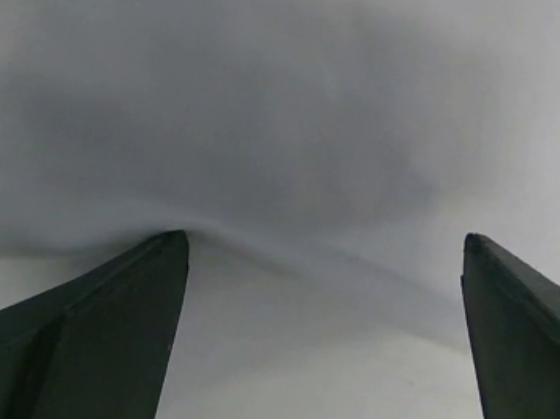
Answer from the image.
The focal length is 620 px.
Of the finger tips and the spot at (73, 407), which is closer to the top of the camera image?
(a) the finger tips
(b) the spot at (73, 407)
(a) the finger tips
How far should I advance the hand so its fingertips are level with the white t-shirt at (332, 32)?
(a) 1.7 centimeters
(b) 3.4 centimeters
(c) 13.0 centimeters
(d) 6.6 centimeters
(b) 3.4 centimeters
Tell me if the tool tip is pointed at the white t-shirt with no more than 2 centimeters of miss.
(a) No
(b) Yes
(a) No
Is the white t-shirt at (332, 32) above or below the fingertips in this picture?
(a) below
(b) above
(b) above
